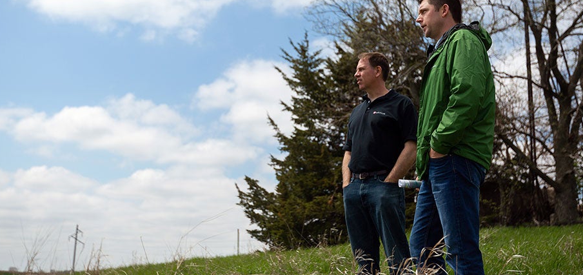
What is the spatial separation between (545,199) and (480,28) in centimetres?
1288

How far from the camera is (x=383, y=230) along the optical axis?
11.8ft

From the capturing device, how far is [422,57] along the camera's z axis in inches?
531

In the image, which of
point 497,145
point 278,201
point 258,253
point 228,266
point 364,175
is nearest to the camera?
point 364,175

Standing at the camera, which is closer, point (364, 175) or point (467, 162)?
point (467, 162)

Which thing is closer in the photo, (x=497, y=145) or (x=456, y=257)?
(x=456, y=257)

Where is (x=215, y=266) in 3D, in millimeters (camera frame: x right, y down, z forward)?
(-1015, 1726, 6944)

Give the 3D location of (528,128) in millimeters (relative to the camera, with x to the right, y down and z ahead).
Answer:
(5954, -235, 12873)

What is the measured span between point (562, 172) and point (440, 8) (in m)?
11.6

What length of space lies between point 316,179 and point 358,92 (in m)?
2.95

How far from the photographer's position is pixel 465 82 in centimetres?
276

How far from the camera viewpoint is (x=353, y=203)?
12.4 ft

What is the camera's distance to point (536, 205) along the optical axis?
1418 centimetres

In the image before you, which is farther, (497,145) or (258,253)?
(497,145)

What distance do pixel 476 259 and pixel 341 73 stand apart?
14269 millimetres

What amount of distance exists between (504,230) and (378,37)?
572 centimetres

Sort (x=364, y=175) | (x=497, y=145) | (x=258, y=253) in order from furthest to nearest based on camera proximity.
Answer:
(x=497, y=145) > (x=258, y=253) > (x=364, y=175)

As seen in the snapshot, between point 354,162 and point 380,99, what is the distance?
0.54 meters

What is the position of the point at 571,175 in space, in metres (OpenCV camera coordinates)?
(7.14, 0.98, 13.04)

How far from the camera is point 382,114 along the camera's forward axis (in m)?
3.82

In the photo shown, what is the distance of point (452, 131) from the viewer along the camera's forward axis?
8.94 ft

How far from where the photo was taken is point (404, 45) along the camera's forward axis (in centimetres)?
1338

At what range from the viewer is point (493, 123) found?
301cm
